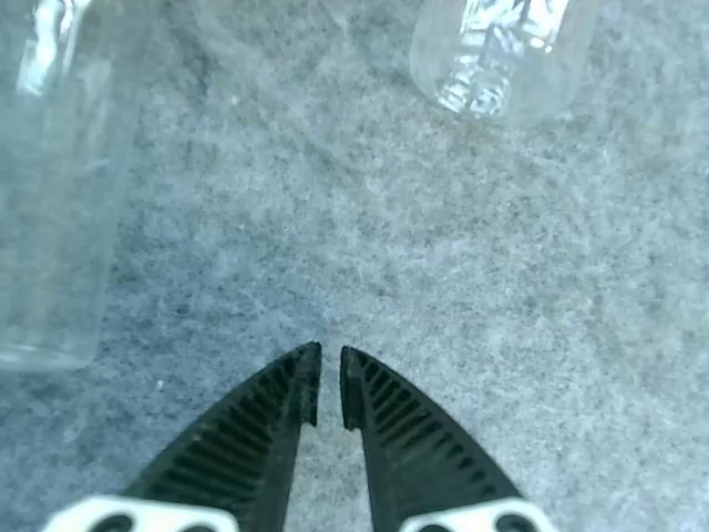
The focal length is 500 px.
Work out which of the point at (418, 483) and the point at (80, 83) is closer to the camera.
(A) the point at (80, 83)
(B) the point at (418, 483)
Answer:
(B) the point at (418, 483)
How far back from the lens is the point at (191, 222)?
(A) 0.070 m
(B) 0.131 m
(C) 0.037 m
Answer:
(B) 0.131 m
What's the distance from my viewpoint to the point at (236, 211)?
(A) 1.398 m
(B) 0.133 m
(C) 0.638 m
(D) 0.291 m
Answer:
(B) 0.133 m
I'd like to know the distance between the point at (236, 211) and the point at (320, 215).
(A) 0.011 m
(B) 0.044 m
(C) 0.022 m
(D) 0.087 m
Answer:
(C) 0.022 m
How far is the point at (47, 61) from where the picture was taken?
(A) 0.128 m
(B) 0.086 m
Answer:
(A) 0.128 m
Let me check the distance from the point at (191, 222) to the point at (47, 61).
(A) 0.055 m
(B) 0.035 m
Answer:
(A) 0.055 m
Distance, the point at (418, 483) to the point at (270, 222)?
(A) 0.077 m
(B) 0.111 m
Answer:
(A) 0.077 m
